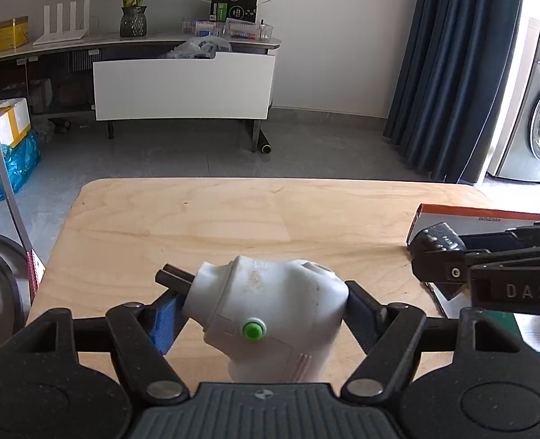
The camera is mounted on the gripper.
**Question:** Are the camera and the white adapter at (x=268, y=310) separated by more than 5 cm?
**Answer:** Yes

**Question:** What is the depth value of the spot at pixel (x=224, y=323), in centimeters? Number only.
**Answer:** 11.8

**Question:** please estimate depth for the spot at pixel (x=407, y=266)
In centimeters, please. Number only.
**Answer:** 30.1

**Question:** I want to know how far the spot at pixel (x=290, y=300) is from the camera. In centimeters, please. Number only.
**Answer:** 12.1

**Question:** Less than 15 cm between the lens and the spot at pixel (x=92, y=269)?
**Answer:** No

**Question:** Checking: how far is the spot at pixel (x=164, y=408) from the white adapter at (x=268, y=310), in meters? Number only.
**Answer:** 0.069

